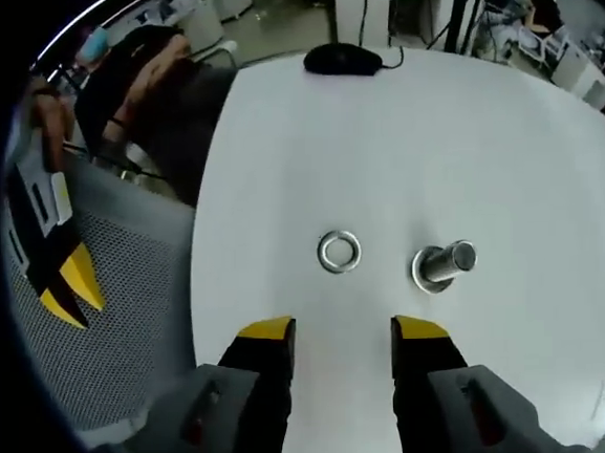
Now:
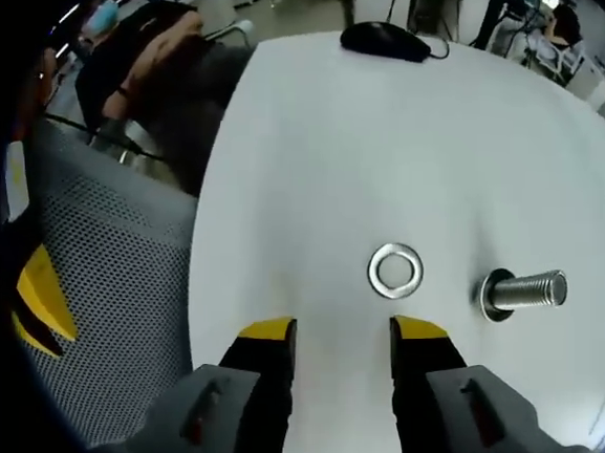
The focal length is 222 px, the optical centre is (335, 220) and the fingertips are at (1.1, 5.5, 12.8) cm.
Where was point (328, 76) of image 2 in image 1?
[292, 98]
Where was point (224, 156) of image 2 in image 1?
[216, 172]
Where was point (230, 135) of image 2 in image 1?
[218, 155]
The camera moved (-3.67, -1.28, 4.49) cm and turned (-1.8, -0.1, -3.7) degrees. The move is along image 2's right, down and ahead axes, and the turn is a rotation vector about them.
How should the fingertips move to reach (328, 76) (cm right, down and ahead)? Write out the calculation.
Match in image 1: (292, 98)
Lens distortion: too large to triangulate
Depth by eye ≈ 20.0 cm
Right of the camera ≈ -0.7 cm
Down from the camera ≈ -15.3 cm
Offset = (right, down, depth) - fingertips = (-0.7, -15.3, 20.0) - (1.1, 5.5, 12.8) = (-1.8, -20.8, 7.2) cm
Is that point where the fingertips would close? no
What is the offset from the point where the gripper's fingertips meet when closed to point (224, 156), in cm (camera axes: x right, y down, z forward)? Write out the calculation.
Match in image 1: (216, 172)
Lens distortion: too large to triangulate
Depth by eye ≈ 17.3 cm
Right of the camera ≈ -9.8 cm
Down from the camera ≈ -5.6 cm
Offset = (right, down, depth) - fingertips = (-9.8, -5.6, 17.3) - (1.1, 5.5, 12.8) = (-10.9, -11.1, 4.5) cm
Is that point where the fingertips would close? no
